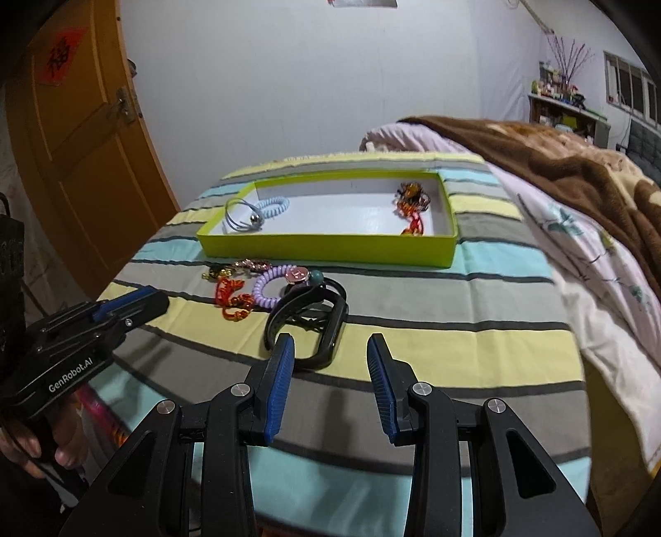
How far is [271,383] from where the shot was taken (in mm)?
82

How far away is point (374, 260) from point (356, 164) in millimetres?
284

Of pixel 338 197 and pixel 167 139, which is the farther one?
pixel 167 139

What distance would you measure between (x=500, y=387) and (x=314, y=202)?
1.012ft

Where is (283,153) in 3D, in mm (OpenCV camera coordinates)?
(-253, -692, 1290)

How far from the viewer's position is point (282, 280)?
24.0 cm

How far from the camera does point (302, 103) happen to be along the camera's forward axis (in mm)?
1123

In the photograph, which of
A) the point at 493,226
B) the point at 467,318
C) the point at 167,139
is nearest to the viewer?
the point at 467,318

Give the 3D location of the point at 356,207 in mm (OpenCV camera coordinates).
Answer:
(35, -89, 311)

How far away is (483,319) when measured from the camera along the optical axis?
6.46 inches

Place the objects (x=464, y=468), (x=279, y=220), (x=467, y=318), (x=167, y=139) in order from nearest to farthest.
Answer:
(x=464, y=468)
(x=467, y=318)
(x=279, y=220)
(x=167, y=139)

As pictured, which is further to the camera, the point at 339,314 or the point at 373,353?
the point at 339,314

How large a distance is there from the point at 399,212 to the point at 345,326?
6.64 inches

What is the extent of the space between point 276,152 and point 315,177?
3.655 feet

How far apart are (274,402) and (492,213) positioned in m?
0.303

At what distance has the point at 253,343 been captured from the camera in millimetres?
189

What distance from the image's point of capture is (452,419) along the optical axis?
61 millimetres

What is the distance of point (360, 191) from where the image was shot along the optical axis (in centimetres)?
33.8

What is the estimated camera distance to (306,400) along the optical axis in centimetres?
14.8

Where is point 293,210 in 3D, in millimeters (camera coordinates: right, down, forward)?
(-47, -92, 337)

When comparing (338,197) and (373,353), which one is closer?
(373,353)

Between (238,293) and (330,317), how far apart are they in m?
0.108

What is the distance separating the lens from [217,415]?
6.4cm
